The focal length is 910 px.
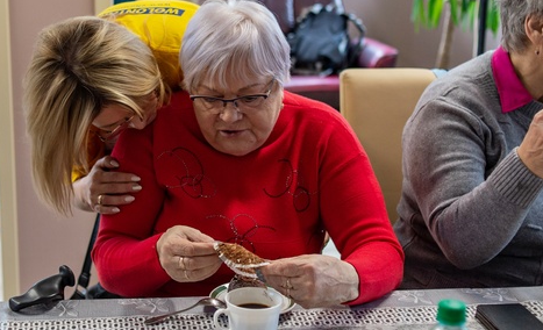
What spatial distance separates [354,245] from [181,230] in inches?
12.4

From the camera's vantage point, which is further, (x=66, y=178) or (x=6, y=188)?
(x=6, y=188)

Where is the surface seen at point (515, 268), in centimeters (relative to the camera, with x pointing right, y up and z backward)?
(46, -20, -176)

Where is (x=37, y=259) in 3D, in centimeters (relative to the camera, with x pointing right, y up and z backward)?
(-70, -28, -268)

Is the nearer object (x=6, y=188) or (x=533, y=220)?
(x=533, y=220)

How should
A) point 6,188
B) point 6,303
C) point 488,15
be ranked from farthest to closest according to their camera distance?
1. point 488,15
2. point 6,188
3. point 6,303

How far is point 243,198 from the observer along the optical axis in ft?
5.26

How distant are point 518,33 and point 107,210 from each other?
2.76ft

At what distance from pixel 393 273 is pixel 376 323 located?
0.12 metres

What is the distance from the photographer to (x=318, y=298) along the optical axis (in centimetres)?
139

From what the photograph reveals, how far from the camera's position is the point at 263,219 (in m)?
1.60

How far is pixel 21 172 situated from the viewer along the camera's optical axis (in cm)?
260

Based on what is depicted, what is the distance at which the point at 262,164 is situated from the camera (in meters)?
1.62

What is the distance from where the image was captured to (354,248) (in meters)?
1.58

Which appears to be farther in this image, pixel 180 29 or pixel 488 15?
pixel 488 15

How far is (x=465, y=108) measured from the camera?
1733 mm

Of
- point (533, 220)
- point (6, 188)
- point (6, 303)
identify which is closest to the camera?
point (6, 303)

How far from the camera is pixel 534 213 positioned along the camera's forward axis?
5.63ft

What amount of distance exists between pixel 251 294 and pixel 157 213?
35 centimetres

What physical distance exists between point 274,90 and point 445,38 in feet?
11.2

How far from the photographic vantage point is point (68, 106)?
151cm

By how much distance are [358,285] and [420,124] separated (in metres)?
0.42

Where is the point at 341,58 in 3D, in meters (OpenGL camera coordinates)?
(0.38, 0.58, -4.99)
